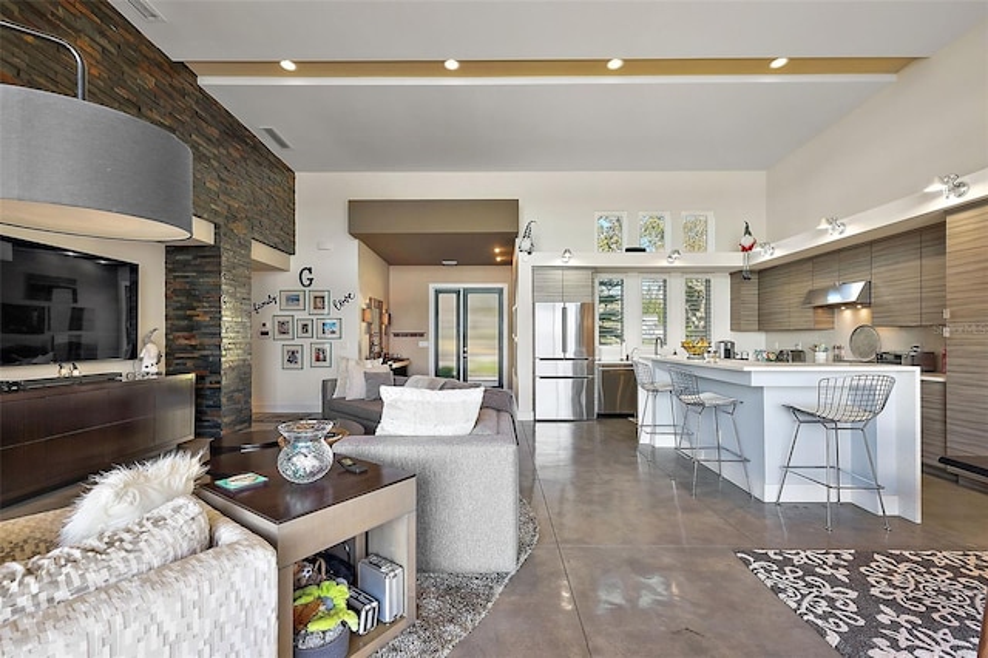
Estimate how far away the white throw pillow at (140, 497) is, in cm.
116.9
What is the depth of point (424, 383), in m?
4.14
